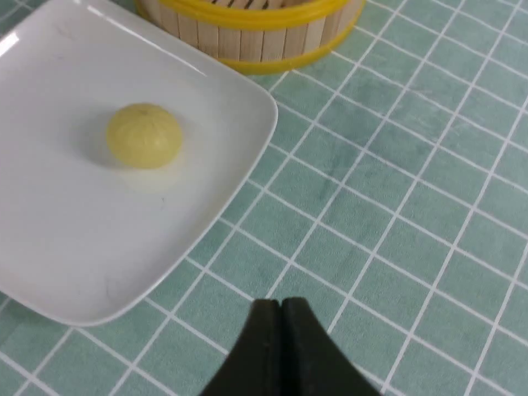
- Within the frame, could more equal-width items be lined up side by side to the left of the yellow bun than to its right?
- no
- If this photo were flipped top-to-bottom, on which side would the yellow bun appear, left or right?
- left
